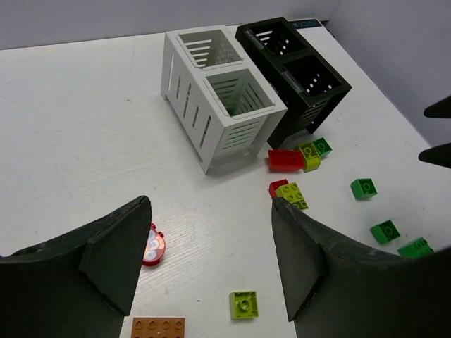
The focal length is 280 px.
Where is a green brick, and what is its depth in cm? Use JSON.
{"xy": [243, 301], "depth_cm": 36.6}
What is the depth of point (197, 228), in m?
0.415
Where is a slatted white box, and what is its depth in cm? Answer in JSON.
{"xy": [201, 98], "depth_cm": 38.3}
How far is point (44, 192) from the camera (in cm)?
39.0
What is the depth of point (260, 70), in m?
0.460
